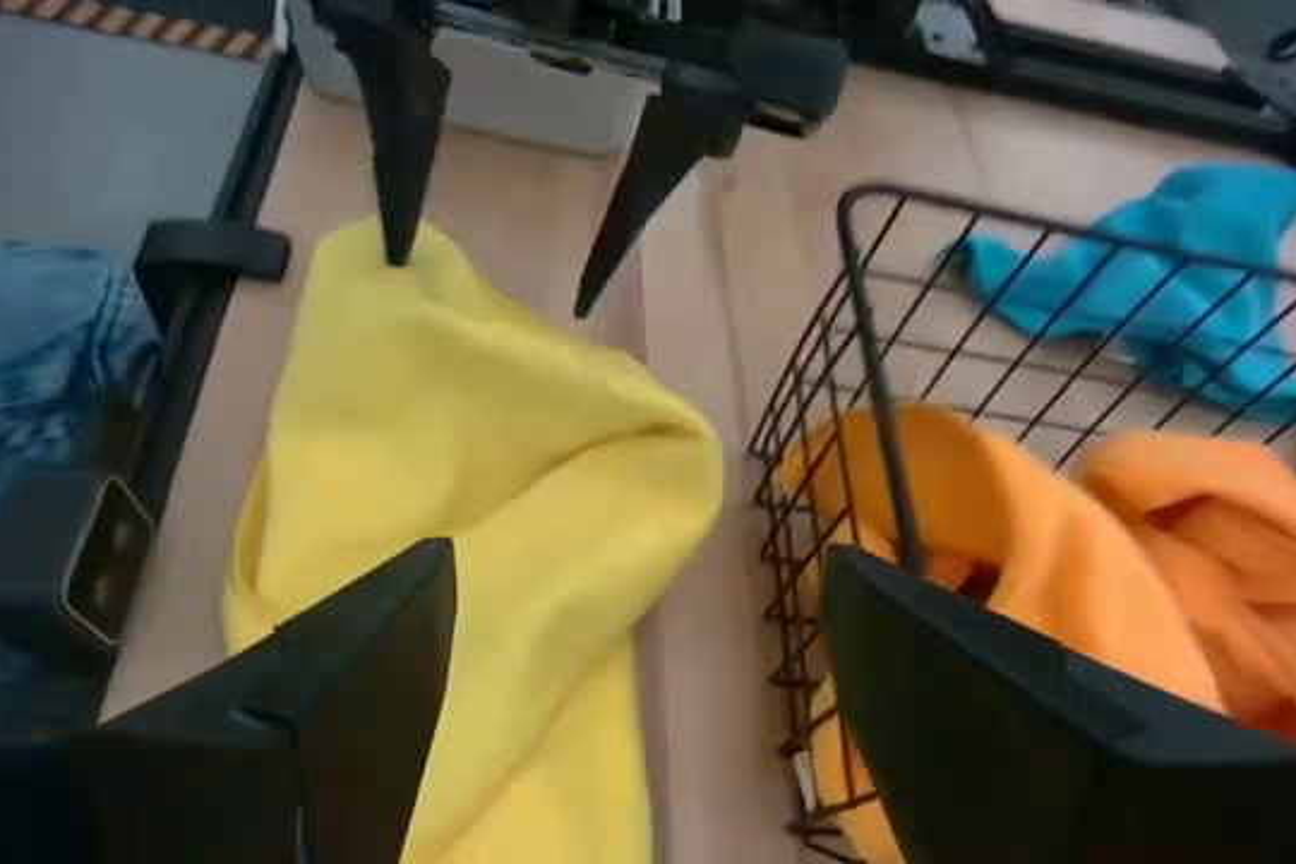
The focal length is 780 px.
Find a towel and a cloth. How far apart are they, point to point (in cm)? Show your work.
Towel: at (1232, 526), depth ~ 27.5 cm
Cloth: at (486, 433), depth ~ 27.8 cm
Gap across the image ~ 26.8 cm
Depth gap = 27.8 - 27.5 = 0.3 cm
Total distance = sqrt(gap across the image**2 + depth gap**2) = sqrt(26.8**2 + 0.3**2) = 26.8 cm
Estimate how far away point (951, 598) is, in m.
0.087
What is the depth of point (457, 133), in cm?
41.3
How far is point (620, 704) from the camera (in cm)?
26.4
